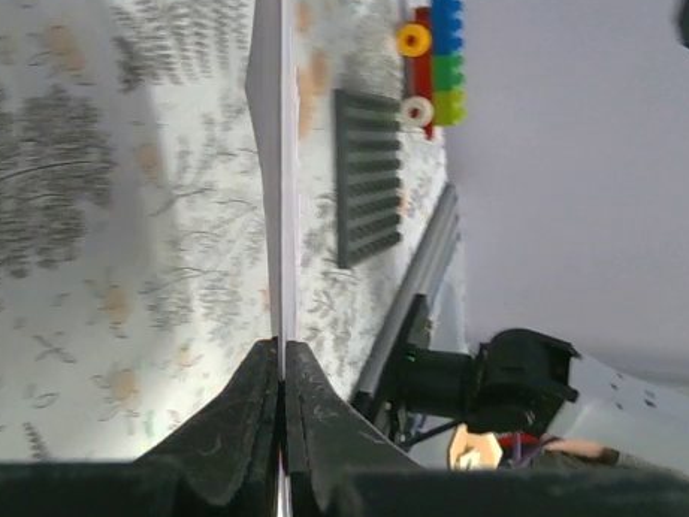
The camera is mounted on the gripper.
- From the viewpoint of this shot, is point (356, 357) under 700mm away? (Y/N)
= Y
- Is point (665, 79) nearer to the point the photo was taken from than point (499, 196)? (Y/N)
= Y
- Where along the depth axis is point (505, 130), counting from the camera in millimeters?
= 792
